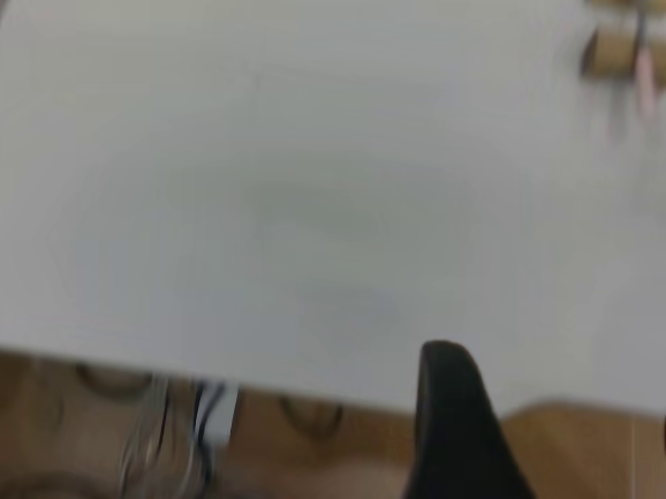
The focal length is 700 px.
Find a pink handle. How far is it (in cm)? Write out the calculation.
Pixel: (644, 60)
Edge pixels: (642, 49), (649, 120)
Size in pixels = √((649 - 642)² + (120 - 49)²) = 71 px
Actual size ≈ 5.3 cm
Depth = focal length · actual size / size in pixels = 700 · 5.3 / 71 = 52.3 cm
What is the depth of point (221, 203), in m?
0.52
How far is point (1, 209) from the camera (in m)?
0.52
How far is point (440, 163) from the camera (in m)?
0.53
